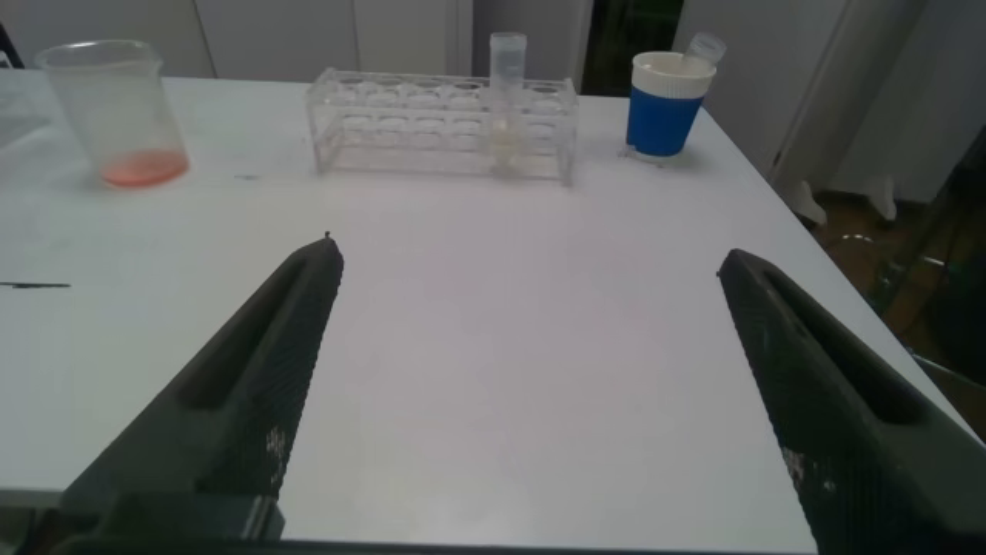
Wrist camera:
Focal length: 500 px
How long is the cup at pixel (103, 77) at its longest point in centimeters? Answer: approx. 12.2 cm
